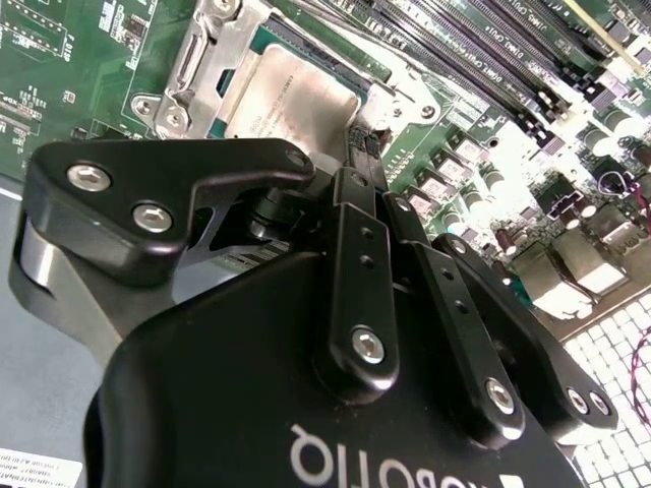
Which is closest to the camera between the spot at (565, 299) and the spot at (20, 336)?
spot at (20, 336)
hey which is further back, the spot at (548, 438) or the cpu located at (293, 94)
cpu located at (293, 94)
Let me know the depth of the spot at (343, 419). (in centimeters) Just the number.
6
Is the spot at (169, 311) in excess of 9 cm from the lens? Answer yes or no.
No.
